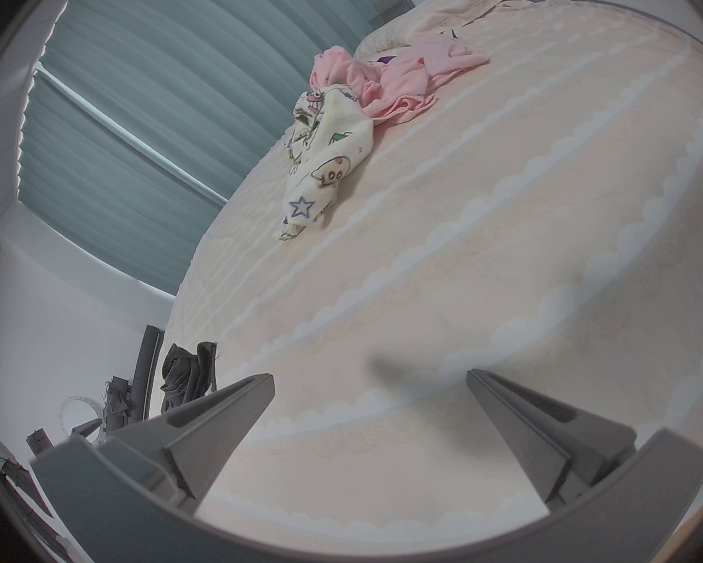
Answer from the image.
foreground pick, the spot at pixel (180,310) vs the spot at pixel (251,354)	spot at pixel (251,354)
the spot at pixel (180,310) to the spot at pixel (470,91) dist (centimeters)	113
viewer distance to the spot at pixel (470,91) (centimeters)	17
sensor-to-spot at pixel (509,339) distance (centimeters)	8
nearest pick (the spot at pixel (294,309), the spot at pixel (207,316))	spot at pixel (294,309)
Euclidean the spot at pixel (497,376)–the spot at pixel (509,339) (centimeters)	2
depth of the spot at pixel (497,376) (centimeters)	8
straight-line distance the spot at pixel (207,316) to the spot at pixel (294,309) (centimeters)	35
